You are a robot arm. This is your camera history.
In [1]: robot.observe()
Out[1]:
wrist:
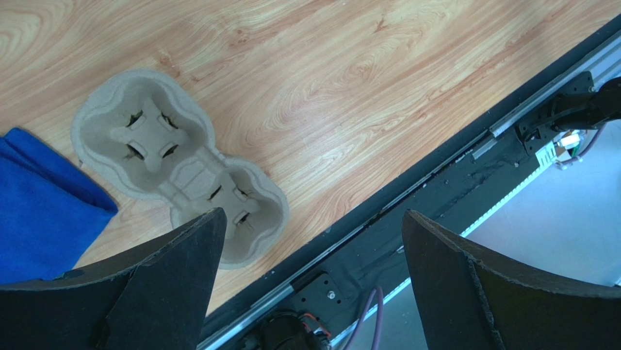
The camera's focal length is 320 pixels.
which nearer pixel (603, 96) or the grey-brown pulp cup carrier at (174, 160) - The grey-brown pulp cup carrier at (174, 160).
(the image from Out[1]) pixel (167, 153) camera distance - 13 in.
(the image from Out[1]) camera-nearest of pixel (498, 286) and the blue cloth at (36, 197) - Pixel (498, 286).
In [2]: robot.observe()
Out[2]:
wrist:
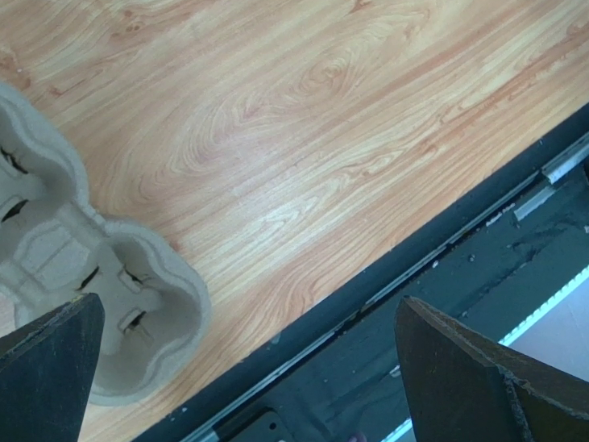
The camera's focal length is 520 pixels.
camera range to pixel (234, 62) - 16 in.
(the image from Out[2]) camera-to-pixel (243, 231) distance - 17 in.
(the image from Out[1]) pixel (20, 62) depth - 12 in.
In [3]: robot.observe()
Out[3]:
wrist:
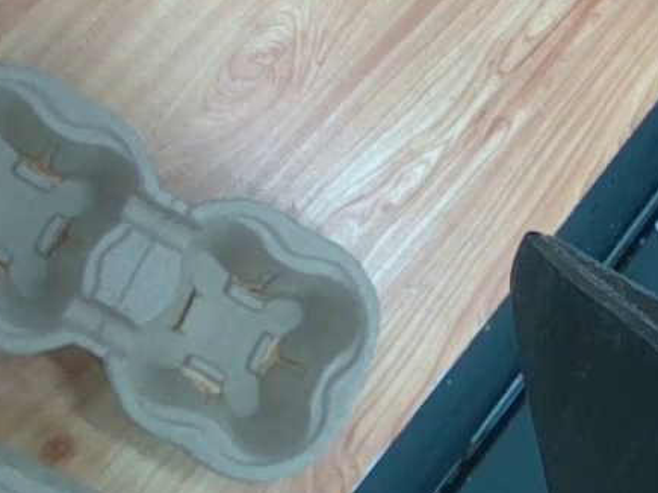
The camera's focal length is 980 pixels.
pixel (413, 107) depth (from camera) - 19 in.
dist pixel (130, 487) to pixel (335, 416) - 4 in.
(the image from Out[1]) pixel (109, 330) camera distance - 3 in.
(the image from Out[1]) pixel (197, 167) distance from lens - 12 in.
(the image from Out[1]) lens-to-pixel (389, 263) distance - 19 in.
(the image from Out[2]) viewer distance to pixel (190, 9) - 16 in.
